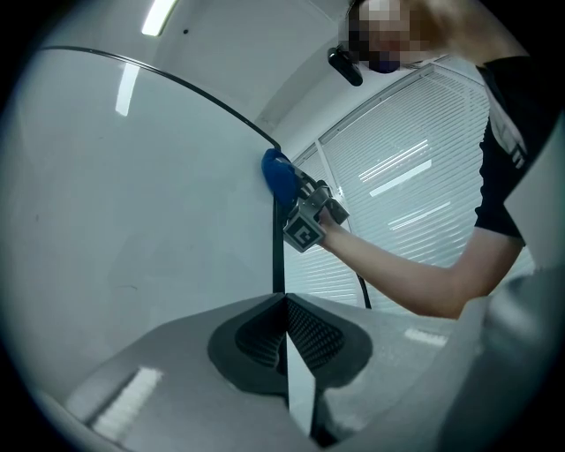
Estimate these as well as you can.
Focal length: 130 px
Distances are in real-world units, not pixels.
distance pixel x=266, y=192 to pixel x=322, y=126: 102.6 cm
real distance pixel x=406, y=237 to pixel x=294, y=117: 155.0 cm
depth difference (pixel x=294, y=117 farther than pixel x=350, y=191): 64.6 cm
pixel x=406, y=237 depth: 37.6 cm
distance from pixel x=265, y=177 to pixel x=196, y=160: 10.6 cm
